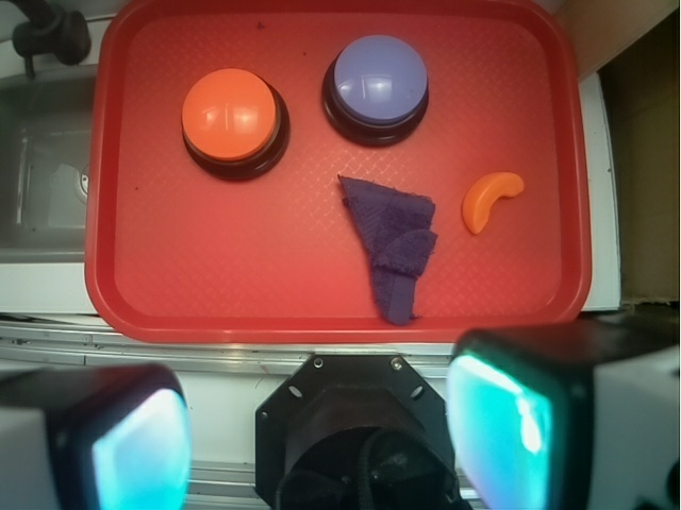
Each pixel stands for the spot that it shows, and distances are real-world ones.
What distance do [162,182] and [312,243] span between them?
142 mm

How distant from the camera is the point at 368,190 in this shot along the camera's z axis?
28.2 centimetres

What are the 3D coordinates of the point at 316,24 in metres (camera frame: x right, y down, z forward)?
(-0.006, -0.210, 0.303)

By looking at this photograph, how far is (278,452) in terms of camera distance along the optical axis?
27.4 centimetres

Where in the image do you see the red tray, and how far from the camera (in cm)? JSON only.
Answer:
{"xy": [212, 287], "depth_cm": 29.8}

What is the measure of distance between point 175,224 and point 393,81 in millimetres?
213

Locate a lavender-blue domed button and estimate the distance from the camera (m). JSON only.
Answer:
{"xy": [379, 88], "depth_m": 0.264}

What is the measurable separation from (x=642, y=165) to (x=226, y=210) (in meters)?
0.373

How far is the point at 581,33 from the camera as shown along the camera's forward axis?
278 millimetres

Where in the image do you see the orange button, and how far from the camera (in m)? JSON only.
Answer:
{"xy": [231, 120], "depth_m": 0.259}

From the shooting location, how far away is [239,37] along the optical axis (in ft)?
0.991

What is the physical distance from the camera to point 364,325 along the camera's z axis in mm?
288

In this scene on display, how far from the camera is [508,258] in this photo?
297 mm

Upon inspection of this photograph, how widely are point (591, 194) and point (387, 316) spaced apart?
0.224 metres

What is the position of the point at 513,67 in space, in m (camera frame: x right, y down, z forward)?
(0.173, -0.175, 0.304)

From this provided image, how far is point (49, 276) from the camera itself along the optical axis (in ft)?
1.007

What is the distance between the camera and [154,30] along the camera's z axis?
30.4 cm

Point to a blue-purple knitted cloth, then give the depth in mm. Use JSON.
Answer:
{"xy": [396, 241], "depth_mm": 277}
